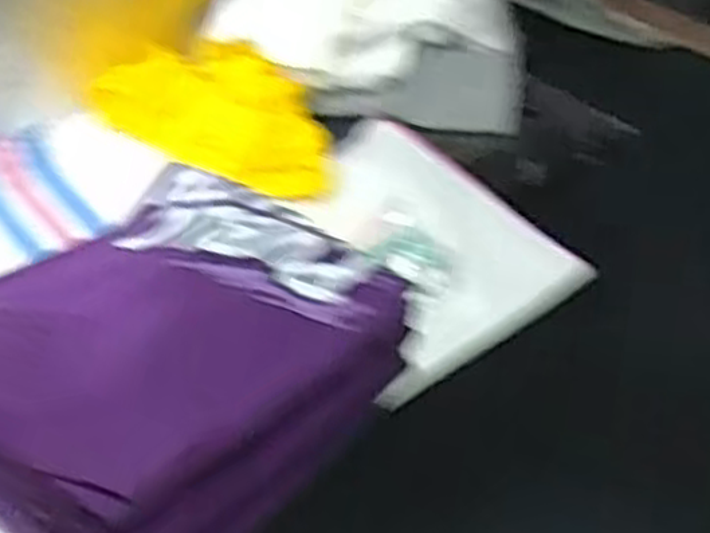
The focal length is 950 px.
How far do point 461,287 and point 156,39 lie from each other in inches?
17.19

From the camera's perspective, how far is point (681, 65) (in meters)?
1.096

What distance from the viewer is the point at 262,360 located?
0.722 m

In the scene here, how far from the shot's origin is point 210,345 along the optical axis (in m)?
0.712

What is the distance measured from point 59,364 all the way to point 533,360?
0.424 m

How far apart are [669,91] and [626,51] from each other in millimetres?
89

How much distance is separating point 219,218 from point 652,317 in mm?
423

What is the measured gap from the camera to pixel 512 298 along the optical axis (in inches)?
35.22

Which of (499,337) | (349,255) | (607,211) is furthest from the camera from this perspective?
(607,211)

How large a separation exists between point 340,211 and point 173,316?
0.300 metres

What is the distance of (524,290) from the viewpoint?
900 millimetres

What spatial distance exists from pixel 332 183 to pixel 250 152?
10.0 cm

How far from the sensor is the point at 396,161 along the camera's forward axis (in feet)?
3.287

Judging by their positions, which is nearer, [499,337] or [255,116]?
[499,337]

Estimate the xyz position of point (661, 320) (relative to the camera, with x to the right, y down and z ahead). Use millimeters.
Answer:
(297, 52, 912)

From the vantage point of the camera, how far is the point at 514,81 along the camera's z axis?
1064 mm

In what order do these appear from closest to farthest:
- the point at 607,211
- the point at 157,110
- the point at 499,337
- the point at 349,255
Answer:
the point at 349,255 → the point at 499,337 → the point at 607,211 → the point at 157,110

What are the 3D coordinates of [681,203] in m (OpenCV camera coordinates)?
(0.333, -0.064, 0.970)

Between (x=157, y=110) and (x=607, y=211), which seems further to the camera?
(x=157, y=110)

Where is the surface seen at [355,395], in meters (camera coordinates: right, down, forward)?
(0.000, 0.105, 0.767)

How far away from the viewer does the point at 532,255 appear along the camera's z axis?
3.039ft

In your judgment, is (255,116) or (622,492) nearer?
(622,492)

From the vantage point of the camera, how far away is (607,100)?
107.4 centimetres
